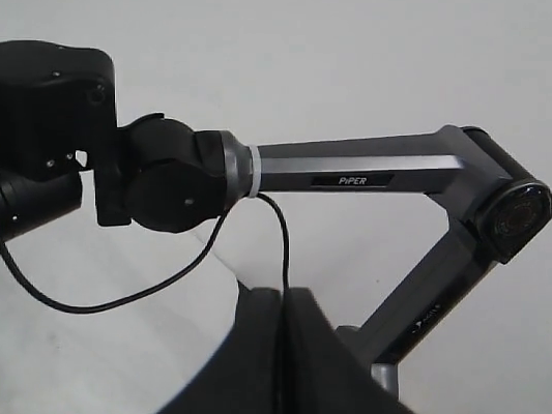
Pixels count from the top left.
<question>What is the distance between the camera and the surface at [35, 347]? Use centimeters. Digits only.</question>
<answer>45</answer>
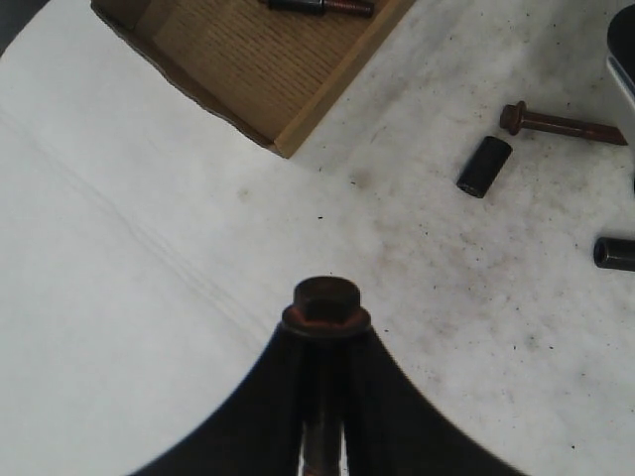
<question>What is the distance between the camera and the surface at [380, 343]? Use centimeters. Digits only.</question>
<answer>10</answer>
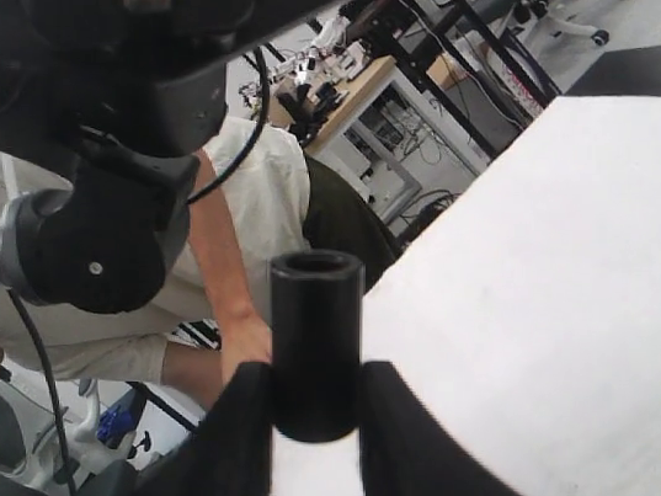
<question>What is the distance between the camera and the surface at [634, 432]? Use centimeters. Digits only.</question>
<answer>34</answer>
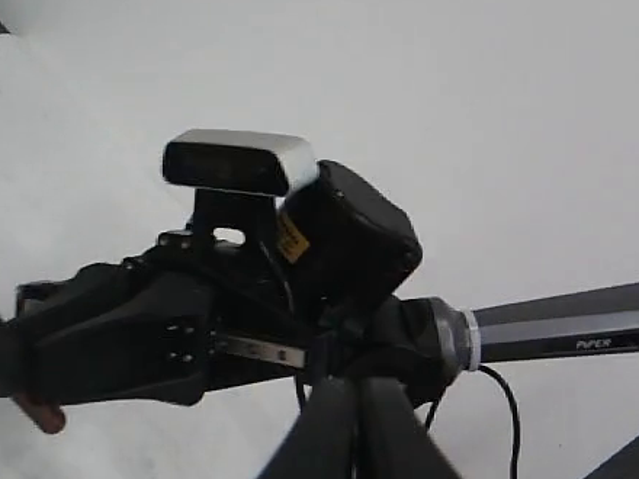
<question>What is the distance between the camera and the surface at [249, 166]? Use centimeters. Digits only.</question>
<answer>32</answer>
